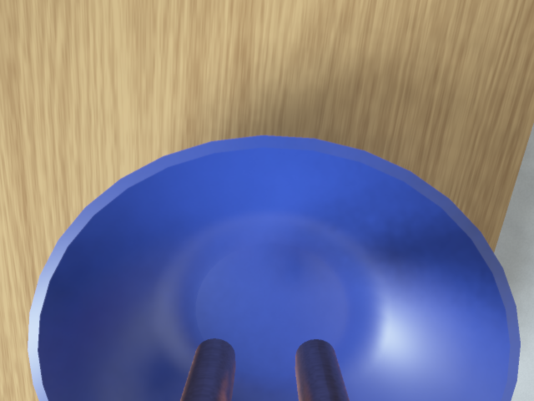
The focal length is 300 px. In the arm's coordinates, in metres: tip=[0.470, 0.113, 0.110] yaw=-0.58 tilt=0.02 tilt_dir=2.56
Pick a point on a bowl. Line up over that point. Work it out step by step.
Bowl: at (273, 281)
Where the gripper would land: (267, 304)
Offset right in the image: about 0.003 m
Offset up in the image: about 0.010 m
Image right, in the arm's axes = (cos(yaw), sin(yaw)) = (cos(-0.58), sin(-0.58)) = (0.836, -0.548)
Image up, in the arm's axes = (-sin(yaw), cos(yaw)) = (0.548, 0.836)
Move = offset right * image right + offset up * image up = 0.003 * (0.836, -0.548) + 0.010 * (0.548, 0.836) = (0.008, 0.007) m
Goal = tip + move = (0.470, 0.113) + (0.008, 0.007) = (0.478, 0.120) m
Distance to move = sqrt(0.008^2 + 0.007^2) = 0.011 m
Lined up before moving (within 0.02 m)? 0.011 < 0.02, so yes
